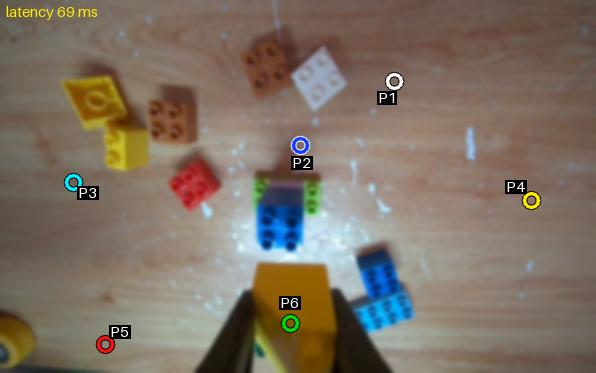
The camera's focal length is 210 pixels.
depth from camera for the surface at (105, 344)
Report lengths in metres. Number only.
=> 0.27
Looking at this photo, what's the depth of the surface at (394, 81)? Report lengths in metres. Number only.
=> 0.18
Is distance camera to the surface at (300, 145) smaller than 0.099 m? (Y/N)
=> N
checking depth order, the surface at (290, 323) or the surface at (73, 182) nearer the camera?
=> surface at (290, 323)
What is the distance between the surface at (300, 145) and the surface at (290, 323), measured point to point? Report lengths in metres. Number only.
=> 0.15
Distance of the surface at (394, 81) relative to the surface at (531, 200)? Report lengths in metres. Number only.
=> 0.17
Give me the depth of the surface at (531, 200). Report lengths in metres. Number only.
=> 0.19
